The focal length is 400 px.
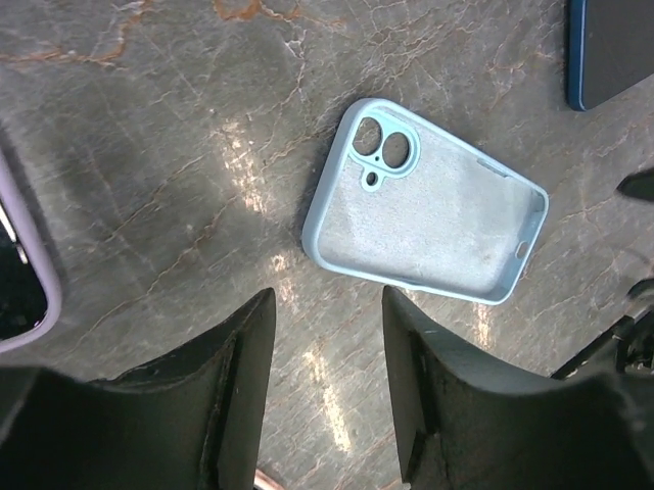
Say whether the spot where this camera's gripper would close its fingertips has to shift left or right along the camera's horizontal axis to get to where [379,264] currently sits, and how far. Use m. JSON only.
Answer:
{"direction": "right", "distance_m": 0.025}

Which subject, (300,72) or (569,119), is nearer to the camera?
(300,72)

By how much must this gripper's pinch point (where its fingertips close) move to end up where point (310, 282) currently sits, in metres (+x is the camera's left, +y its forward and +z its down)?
(0.009, 0.034, -0.002)

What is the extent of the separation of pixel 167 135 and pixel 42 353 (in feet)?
0.284

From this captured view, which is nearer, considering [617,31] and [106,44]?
[106,44]

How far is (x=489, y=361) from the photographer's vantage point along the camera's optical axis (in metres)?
0.081

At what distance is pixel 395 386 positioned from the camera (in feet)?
0.376

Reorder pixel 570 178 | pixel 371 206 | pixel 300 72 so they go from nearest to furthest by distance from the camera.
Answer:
pixel 300 72 → pixel 371 206 → pixel 570 178

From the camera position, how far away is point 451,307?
0.792 feet

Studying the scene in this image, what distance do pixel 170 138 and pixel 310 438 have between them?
164 mm

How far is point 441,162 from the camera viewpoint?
203mm

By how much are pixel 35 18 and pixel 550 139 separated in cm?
25.4

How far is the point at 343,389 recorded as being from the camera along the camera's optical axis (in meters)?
0.215

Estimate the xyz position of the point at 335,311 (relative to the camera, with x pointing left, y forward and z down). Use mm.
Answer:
(-1, 197, 32)

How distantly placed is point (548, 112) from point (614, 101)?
0.072 metres

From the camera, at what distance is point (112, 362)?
0.489 feet

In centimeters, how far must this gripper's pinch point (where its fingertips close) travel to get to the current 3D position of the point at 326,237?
3.9

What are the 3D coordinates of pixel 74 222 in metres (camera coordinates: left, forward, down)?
(0.085, 0.130, -0.008)

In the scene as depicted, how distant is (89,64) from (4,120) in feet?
0.094

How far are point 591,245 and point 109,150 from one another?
32.6cm

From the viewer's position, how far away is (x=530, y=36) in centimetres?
21.1

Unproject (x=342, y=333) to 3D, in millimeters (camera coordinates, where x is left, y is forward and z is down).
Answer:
(-5, 203, 44)

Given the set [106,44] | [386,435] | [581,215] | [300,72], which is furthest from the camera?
[581,215]

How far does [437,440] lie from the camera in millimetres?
71

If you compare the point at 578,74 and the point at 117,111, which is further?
the point at 578,74

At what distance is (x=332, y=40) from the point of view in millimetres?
157

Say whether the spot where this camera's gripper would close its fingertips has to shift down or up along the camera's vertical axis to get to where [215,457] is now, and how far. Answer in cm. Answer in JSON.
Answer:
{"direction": "down", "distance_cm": 2.0}
